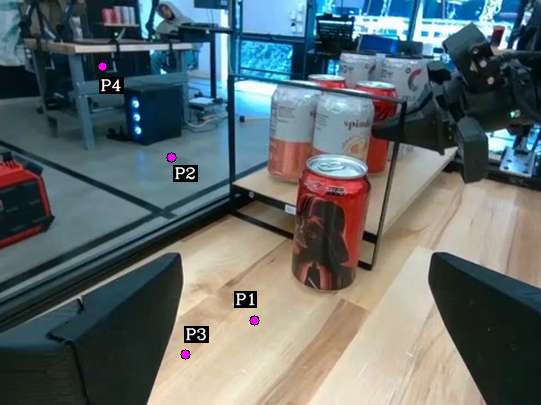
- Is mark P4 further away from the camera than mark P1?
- Yes
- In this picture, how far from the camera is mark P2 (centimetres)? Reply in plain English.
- Mark P2 sits about 309.0 cm away.
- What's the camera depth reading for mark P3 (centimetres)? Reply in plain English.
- 27.7 cm from the camera.
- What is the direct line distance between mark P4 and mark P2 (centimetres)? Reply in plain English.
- approx 105.5 cm
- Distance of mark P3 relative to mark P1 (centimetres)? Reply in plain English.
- About 6.5 cm.
